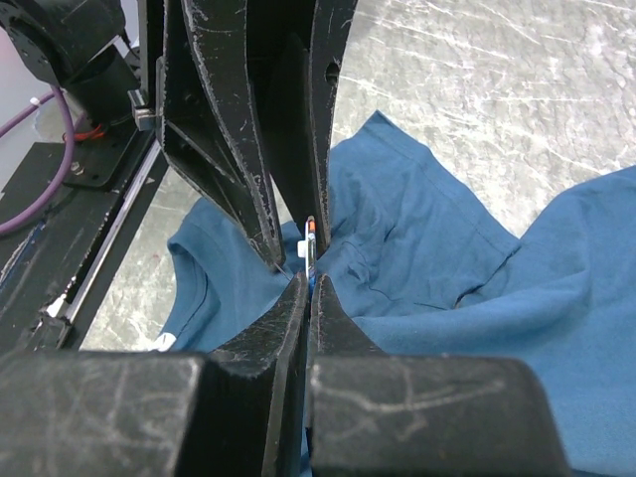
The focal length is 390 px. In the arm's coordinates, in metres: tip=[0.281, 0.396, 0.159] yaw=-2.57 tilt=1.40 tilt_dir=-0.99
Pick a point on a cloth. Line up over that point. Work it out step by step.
Cloth: at (431, 277)
Where the gripper would land: (337, 363)
Gap right in the picture ~ 0.071 m
Gap up in the picture ~ 0.061 m
Picture right, in the arm's axes = (cos(yaw), sin(yaw)) = (cos(-2.57), sin(-2.57)) = (-0.841, -0.541)
Picture up, in the arm's axes = (-sin(yaw), cos(yaw)) = (0.541, -0.841)
Move = gap right * picture right + gap up * picture up = 0.071 * (-0.841, -0.541) + 0.061 * (0.541, -0.841) = (-0.027, -0.090) m
New position = tip + move = (0.281, 0.396) + (-0.027, -0.090) = (0.254, 0.306) m
Length of the move = sqrt((-0.027)**2 + (-0.090)**2) = 0.094 m
Lined up before moving (within 0.02 m)? 0.094 >= 0.02, so no
